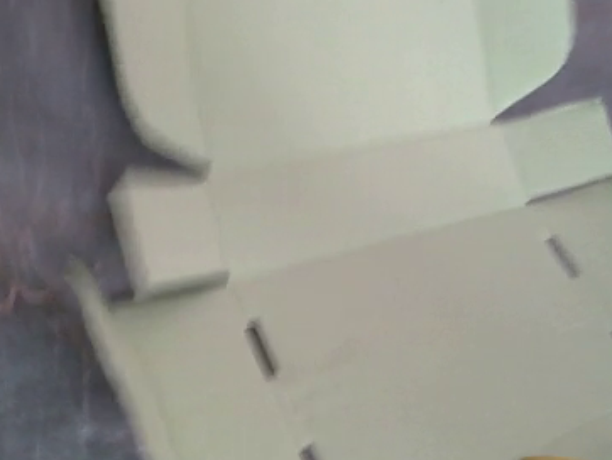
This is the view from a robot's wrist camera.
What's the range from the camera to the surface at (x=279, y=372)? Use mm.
Approx. 222mm.
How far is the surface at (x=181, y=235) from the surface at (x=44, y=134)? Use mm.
Approx. 55mm.
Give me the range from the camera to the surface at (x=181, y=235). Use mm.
Approx. 222mm.
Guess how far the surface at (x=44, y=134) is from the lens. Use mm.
Approx. 195mm.
